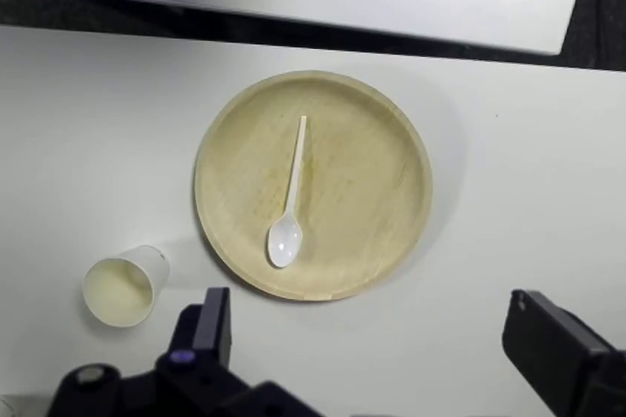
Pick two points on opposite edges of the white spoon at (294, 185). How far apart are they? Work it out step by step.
Real size ~ 15.1 cm
Endpoints: (278, 268), (305, 132)
Size in pixels = sqrt((305 - 278)**2 + (268 - 132)**2) = 139 px
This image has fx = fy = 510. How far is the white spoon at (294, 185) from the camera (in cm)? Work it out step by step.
Distance from the camera = focal length * real size / size in pixels = 510 * 15.1 / 139 = 55.4 cm
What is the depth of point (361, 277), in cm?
56.3
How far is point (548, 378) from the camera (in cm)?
13.8
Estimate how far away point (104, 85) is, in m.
0.556
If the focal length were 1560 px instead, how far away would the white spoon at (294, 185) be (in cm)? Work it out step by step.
Distance from the camera = focal length * real size / size in pixels = 1560 * 15.1 / 139 = 169.5 cm
